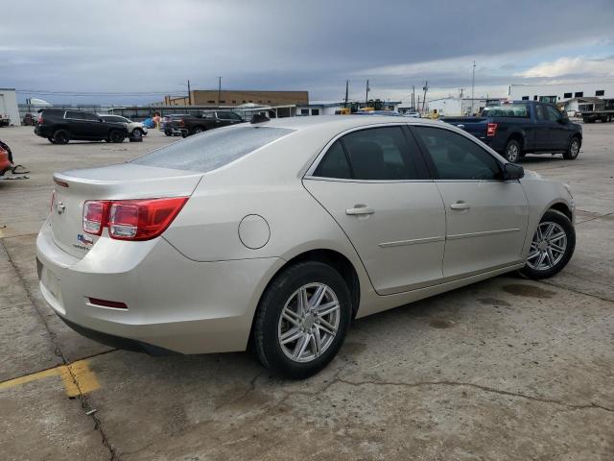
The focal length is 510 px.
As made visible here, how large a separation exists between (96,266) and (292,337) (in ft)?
3.81

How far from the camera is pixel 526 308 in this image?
4207mm

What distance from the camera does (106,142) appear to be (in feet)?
92.3

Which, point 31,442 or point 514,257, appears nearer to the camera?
point 31,442

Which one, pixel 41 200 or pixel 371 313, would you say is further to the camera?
pixel 41 200

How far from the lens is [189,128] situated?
31.6 metres

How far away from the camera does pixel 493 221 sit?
4141mm

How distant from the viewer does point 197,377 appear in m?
3.23

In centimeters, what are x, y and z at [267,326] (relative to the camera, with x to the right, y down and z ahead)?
(-22, 53, 285)

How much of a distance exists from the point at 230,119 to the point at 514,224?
29.4 metres

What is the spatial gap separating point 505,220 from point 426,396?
1.92 m

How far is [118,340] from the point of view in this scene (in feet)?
8.72

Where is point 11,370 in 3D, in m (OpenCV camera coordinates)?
(-1.92, 0.91, 3.35)

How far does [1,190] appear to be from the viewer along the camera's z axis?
432 inches

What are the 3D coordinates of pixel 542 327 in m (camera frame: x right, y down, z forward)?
(1.76, 0.73, 3.84)

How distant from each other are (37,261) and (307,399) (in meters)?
1.91

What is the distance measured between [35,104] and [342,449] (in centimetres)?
8837

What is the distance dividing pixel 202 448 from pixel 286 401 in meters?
0.57

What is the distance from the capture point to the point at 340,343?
3281mm

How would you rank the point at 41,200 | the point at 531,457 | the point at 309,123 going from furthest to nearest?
the point at 41,200 → the point at 309,123 → the point at 531,457

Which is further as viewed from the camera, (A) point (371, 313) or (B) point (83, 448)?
(A) point (371, 313)

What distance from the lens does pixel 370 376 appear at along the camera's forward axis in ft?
10.5

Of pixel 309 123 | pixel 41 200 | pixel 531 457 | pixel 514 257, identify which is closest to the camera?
pixel 531 457
